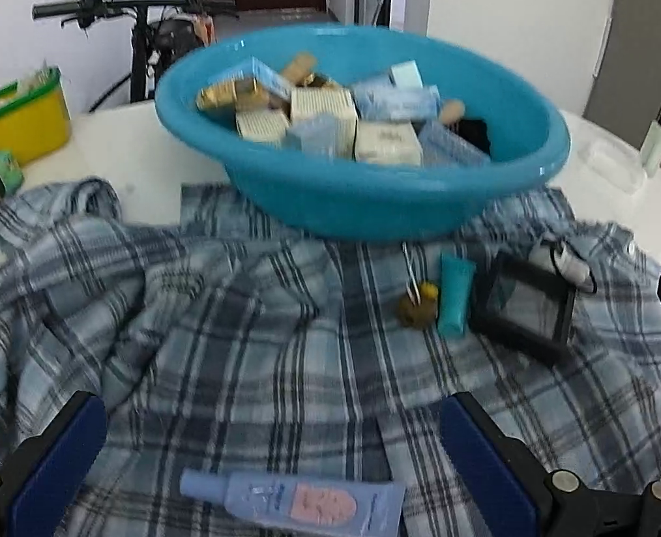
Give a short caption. Blue basin and tubes on plaid cloth
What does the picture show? A robot gripper is open over a plaid cloth with a light blue tube and other small items on it, in front of a blue basin full of small boxes.
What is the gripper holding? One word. Nothing
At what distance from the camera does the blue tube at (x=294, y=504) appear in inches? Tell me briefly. The depth is 6.8 inches.
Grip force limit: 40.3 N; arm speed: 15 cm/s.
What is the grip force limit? 40.3 N
